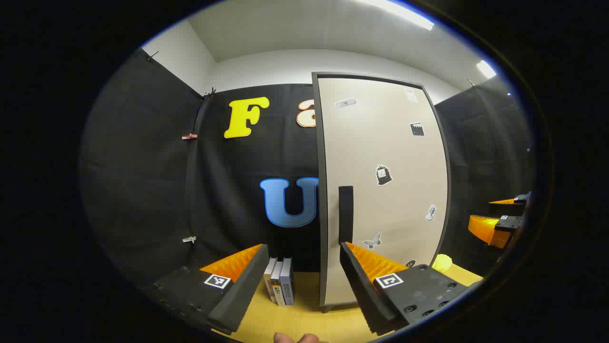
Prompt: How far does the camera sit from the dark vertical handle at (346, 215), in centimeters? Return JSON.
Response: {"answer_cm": 30}

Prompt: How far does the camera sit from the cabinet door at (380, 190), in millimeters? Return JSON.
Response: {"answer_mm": 314}

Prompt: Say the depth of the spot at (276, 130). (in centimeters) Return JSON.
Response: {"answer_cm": 83}

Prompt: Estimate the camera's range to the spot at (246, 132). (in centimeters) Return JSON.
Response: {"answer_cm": 81}

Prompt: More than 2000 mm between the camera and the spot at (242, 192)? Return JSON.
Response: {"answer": false}

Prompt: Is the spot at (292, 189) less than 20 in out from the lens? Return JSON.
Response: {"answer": false}

